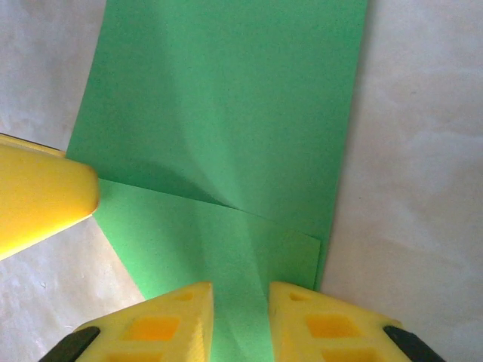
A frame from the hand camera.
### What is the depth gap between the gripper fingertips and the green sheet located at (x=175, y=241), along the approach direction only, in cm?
2.1cm

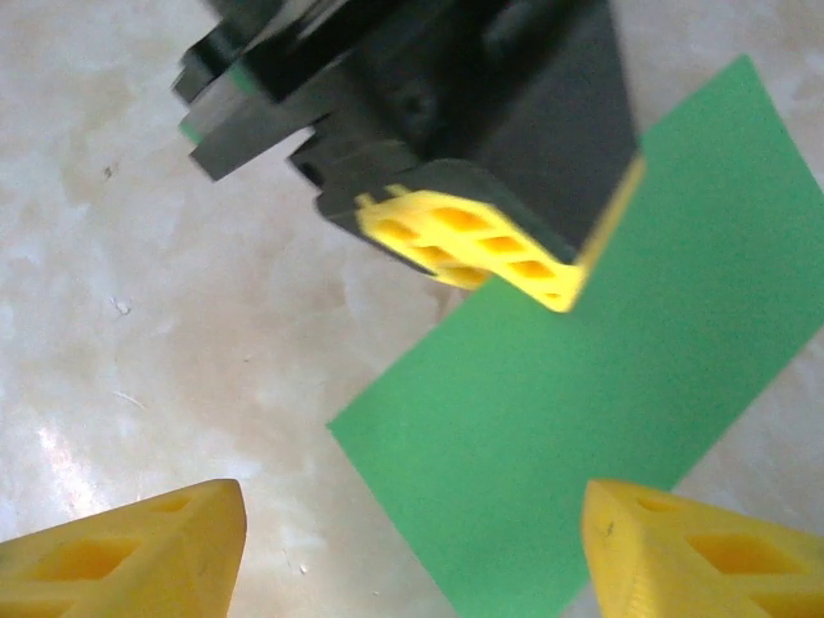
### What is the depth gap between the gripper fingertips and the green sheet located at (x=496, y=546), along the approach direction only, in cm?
3.5cm

